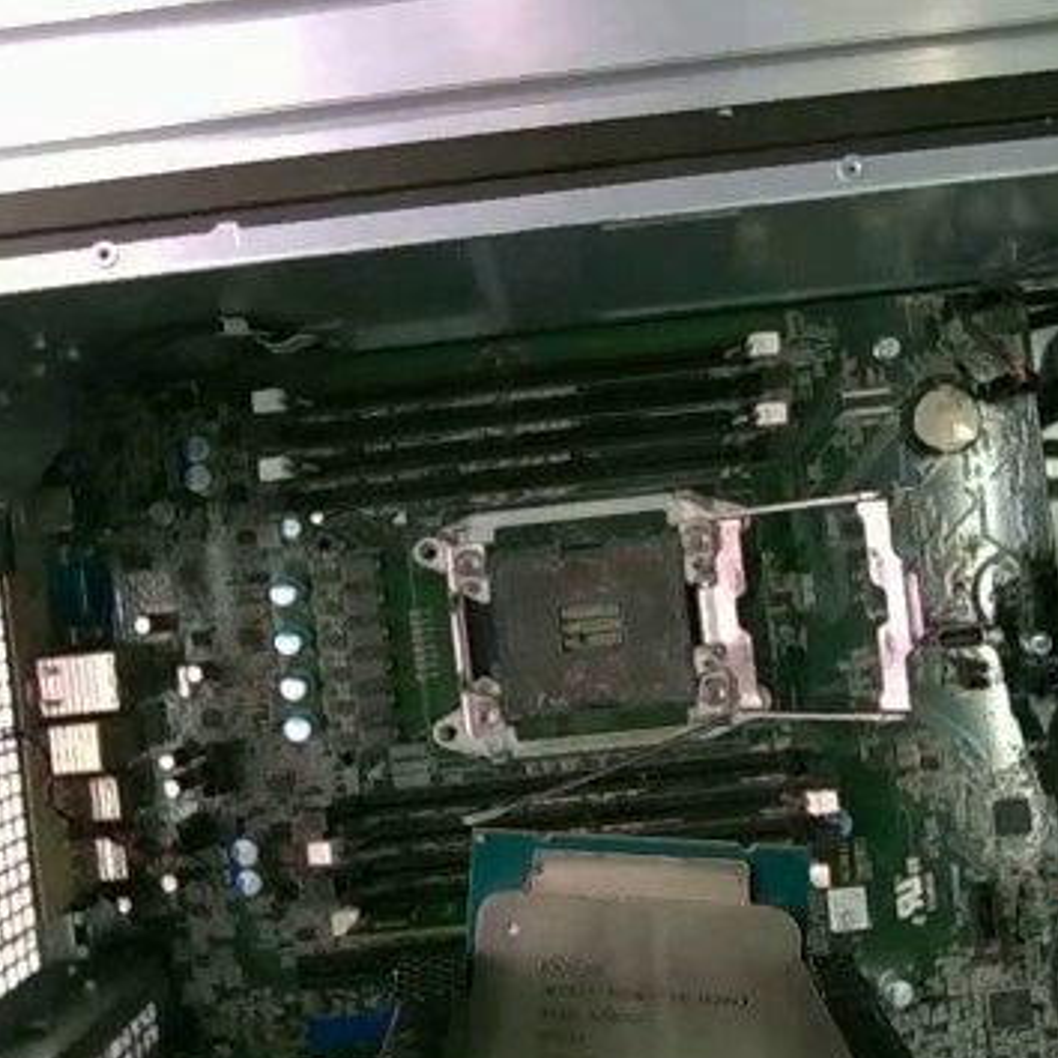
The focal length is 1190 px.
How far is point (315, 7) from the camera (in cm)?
38.7
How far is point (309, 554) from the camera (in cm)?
36.4
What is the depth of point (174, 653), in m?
0.365
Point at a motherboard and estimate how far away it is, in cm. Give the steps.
Position in the image: (697, 575)
Edges: (112, 768), (1009, 709)
Size in pixels = sqrt((1009 - 112)^2 + (768 - 709)^2) = 899 px
Physical size: about 27.1 cm
Distance from the camera = focal length * physical size / size in pixels = 1190 * 27.1 / 899 = 35.9 cm
